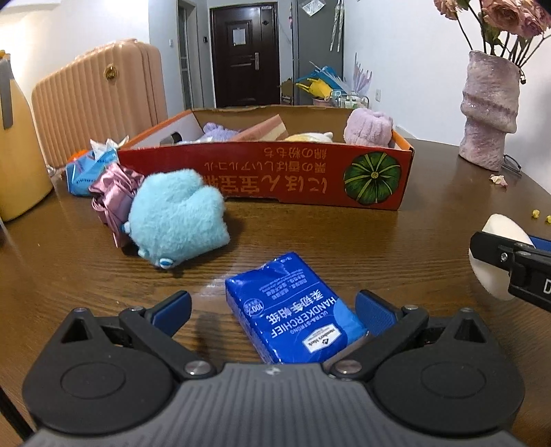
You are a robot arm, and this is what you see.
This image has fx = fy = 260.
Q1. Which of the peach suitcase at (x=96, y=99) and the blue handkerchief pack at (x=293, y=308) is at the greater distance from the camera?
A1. The peach suitcase lies farther out.

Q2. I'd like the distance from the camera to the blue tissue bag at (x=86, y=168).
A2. About 12.8 inches from the camera.

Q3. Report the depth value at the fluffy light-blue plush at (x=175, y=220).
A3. Its depth is about 7.5 inches.

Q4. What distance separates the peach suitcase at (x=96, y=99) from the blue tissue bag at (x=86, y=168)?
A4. Best guess: 6.0 inches.

